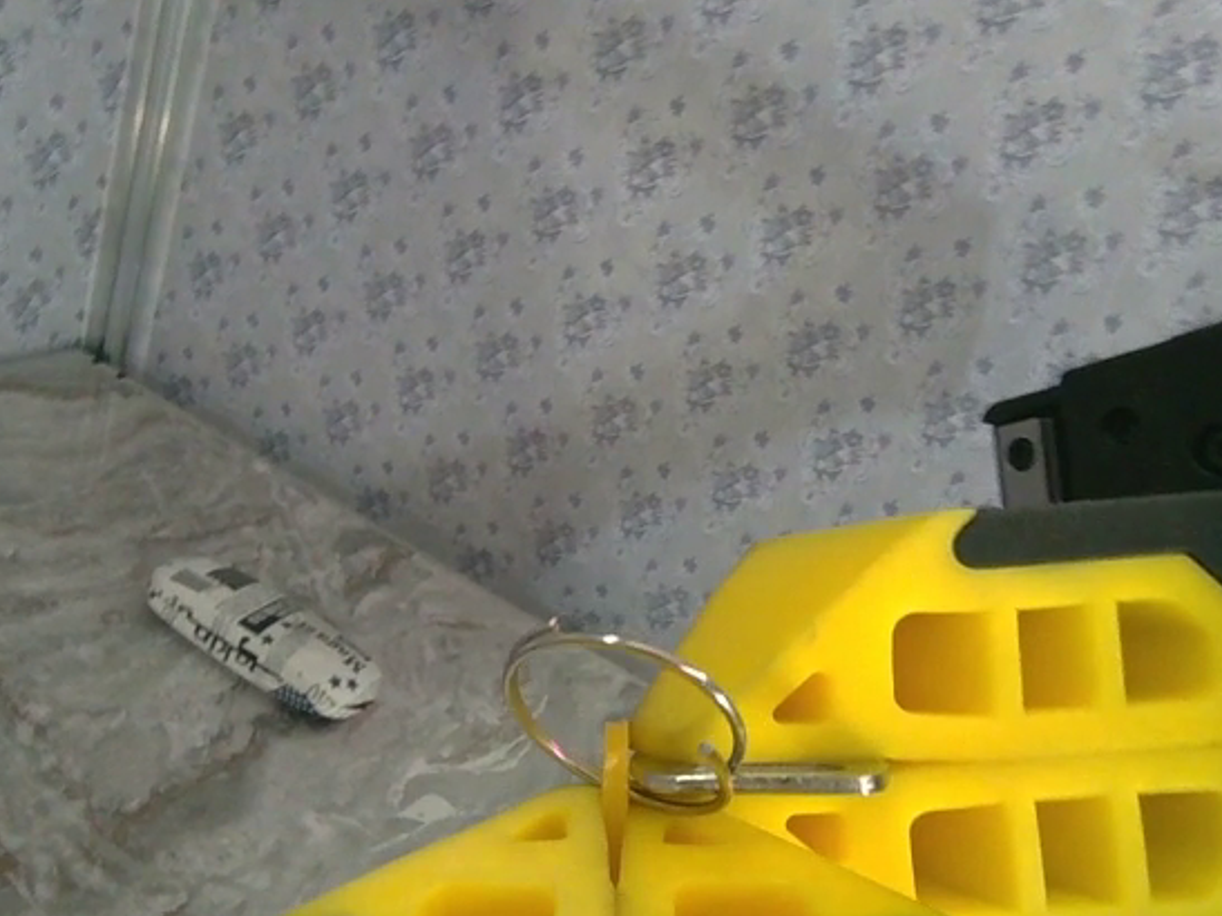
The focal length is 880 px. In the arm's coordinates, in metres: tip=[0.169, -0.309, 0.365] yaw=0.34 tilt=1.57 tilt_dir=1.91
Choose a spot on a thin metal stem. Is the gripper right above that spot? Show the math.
Thin metal stem: pixel (803, 780)
Spot straight below the gripper: (613, 838)
Gap right in the picture ~ 0.011 m
Gap up in the picture ~ -0.004 m
Picture right, in the arm's axes = (cos(yaw), sin(yaw)) = (cos(0.34), sin(0.34)) = (0.943, 0.333)
Picture up, in the arm's axes = (-sin(yaw), cos(yaw)) = (-0.333, 0.943)
Move = gap right * picture right + gap up * picture up = 0.011 * (0.943, 0.333) + (-0.004) * (-0.333, 0.943) = (0.012, 0.000) m
Target = tip + move = (0.169, -0.309) + (0.012, 0.000) = (0.181, -0.309) m
Distance to move = sqrt(0.012**2 + 0.000**2) = 0.012 m
Lined up (within 0.02 m)? 0.012 < 0.02, so yes
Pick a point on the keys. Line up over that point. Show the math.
Keys: pixel (613, 776)
Spot straight below the gripper: (613, 838)
Gap right in the picture ~ -0.006 m
Gap up in the picture ~ -0.004 m
Picture right, in the arm's axes = (cos(yaw), sin(yaw)) = (cos(0.34), sin(0.34)) = (0.943, 0.333)
Picture up, in the arm's axes = (-sin(yaw), cos(yaw)) = (-0.333, 0.943)
Move = gap right * picture right + gap up * picture up = -0.006 * (0.943, 0.333) + (-0.004) * (-0.333, 0.943) = (-0.004, -0.006) m
Target = tip + move = (0.169, -0.309) + (-0.004, -0.006) = (0.165, -0.315) m
Distance to move = sqrt((-0.004)**2 + (-0.006)**2) = 0.007 m
Already lined up (within 0.02 m)? 0.007 < 0.02, so yes
